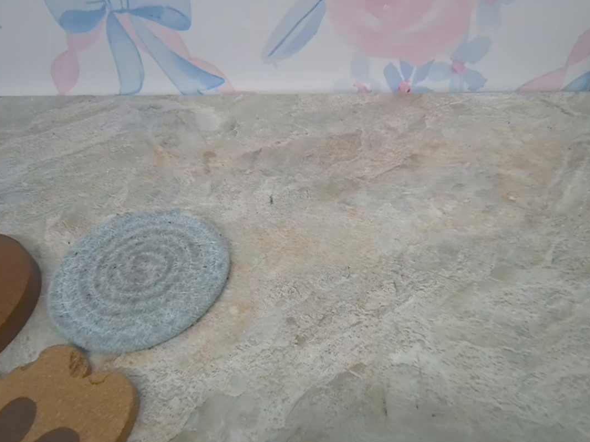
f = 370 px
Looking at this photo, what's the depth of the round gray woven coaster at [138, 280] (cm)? 22.1 cm
